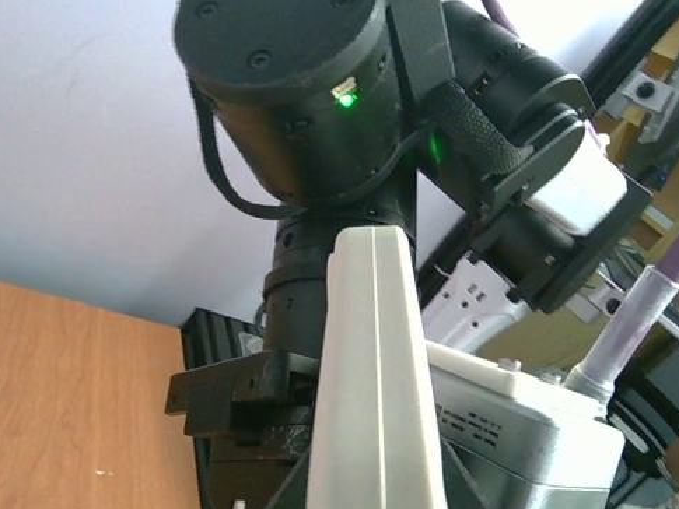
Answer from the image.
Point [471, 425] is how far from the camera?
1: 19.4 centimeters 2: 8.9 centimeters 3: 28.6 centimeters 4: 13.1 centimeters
4
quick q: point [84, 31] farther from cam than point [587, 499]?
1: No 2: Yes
2
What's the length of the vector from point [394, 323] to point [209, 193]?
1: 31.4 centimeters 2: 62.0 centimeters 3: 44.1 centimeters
2
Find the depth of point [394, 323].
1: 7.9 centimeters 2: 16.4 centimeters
1
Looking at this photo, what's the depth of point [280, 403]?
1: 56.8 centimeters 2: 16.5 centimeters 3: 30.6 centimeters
2
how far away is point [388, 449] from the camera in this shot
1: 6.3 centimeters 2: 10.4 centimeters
1
